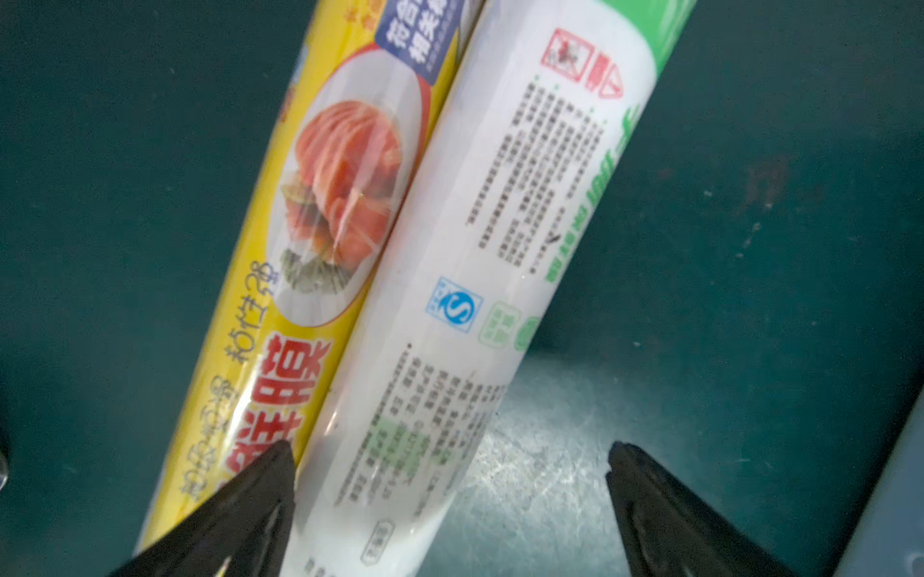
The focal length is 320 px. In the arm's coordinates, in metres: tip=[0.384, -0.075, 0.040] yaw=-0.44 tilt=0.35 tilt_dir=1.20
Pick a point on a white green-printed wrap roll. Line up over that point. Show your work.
White green-printed wrap roll: pixel (500, 225)
Where the gripper would land: (458, 463)
Offset right in the image ≈ 0.010 m
Offset up in the image ≈ 0.064 m
Image right, in the arm's axes = (cos(yaw), sin(yaw)) = (cos(-0.44), sin(-0.44)) = (0.905, -0.426)
Image up, in the arm's axes = (-sin(yaw), cos(yaw)) = (0.426, 0.905)
Move = offset right * image right + offset up * image up = 0.010 * (0.905, -0.426) + 0.064 * (0.426, 0.905) = (0.036, 0.054) m
New position = tip + move = (0.384, -0.075) + (0.036, 0.054) = (0.420, -0.021) m
Length of the move = sqrt(0.036^2 + 0.054^2) = 0.065 m
Lined up before the move (within 0.02 m)? 0.065 >= 0.02, so no
